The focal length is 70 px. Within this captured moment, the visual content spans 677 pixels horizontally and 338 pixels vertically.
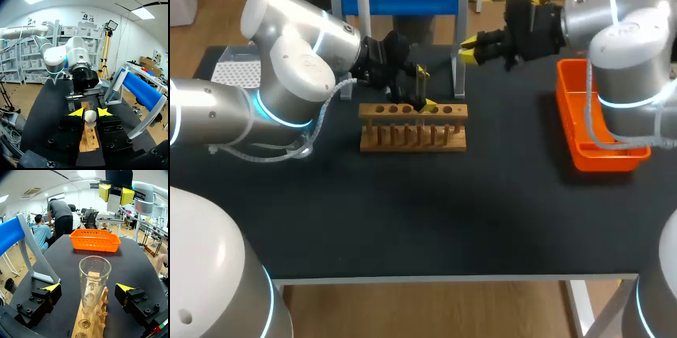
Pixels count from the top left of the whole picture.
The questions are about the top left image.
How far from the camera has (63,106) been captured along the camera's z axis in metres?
0.44

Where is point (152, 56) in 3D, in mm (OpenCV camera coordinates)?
(3536, -1460, 2415)

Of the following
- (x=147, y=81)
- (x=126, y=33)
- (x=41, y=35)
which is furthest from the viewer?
(x=147, y=81)

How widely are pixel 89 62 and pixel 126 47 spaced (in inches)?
110.53

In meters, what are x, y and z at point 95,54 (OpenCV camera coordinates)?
(0.286, -0.748, 1.747)

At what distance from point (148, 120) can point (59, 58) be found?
1.326 ft

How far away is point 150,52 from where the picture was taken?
231.4 centimetres

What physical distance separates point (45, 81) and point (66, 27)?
1462 millimetres

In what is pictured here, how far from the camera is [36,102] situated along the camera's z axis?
438mm

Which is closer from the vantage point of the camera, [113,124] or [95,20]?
[113,124]

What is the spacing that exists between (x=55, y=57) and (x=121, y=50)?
107.56 inches

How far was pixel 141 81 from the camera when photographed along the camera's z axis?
0.726 ft

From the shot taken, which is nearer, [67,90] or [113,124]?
[113,124]

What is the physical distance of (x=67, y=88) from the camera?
0.63 meters

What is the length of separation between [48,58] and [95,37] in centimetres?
169.9

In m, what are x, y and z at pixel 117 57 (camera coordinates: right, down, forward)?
(1.227, -0.974, 2.388)

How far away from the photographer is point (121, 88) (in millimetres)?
426

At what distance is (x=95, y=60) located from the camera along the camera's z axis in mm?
2242

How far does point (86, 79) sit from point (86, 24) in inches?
93.90

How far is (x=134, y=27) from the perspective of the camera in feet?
5.84

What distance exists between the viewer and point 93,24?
1.75m

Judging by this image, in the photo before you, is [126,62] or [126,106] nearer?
[126,106]

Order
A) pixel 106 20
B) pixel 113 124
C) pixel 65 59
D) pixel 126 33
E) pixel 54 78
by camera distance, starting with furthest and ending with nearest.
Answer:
pixel 126 33 > pixel 106 20 > pixel 54 78 > pixel 65 59 > pixel 113 124
